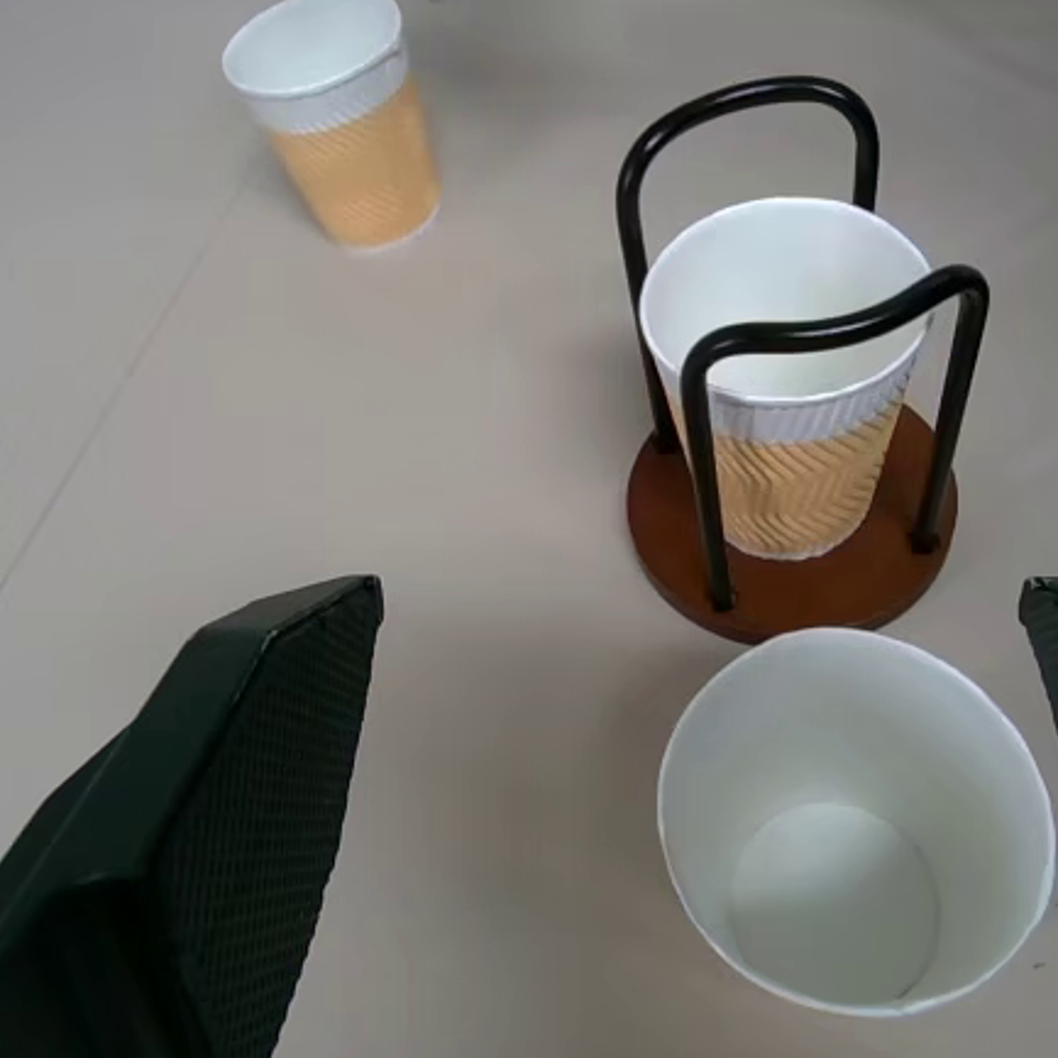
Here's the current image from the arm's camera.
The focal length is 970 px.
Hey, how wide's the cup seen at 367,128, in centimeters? 6.2
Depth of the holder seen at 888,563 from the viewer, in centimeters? 29.7
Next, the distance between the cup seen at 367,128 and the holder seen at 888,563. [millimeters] 259
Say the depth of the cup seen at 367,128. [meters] 0.376
